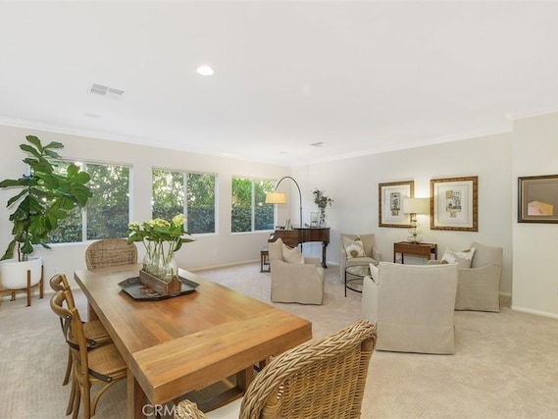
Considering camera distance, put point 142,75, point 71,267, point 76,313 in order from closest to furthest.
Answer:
point 76,313 → point 142,75 → point 71,267

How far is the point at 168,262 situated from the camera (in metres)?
2.05

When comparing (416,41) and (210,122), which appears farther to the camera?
(210,122)

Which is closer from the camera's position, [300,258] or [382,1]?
[382,1]

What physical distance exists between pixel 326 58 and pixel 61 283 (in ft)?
8.49

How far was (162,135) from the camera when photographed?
200 inches

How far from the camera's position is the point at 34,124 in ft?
14.1

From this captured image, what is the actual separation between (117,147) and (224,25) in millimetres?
3934

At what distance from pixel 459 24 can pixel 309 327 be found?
227 centimetres

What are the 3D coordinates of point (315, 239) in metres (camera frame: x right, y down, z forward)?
(0.81, 0.67, 6.30)

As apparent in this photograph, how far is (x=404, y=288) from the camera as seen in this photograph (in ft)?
8.42

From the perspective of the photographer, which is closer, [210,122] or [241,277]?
[210,122]

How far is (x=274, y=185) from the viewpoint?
24.9ft

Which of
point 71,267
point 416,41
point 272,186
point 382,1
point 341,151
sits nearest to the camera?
point 382,1

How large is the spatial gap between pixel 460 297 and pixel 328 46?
11.6 ft

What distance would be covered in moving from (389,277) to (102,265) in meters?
2.86

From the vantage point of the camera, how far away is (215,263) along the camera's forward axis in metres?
6.38

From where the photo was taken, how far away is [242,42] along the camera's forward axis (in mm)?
2222

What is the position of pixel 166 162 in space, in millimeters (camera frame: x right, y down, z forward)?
(-2231, -933, 5685)

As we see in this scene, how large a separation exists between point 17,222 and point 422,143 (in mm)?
6448

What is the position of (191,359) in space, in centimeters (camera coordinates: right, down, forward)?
(-34, 59, 113)

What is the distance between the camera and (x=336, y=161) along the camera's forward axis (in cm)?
673

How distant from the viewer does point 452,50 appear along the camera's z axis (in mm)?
2295
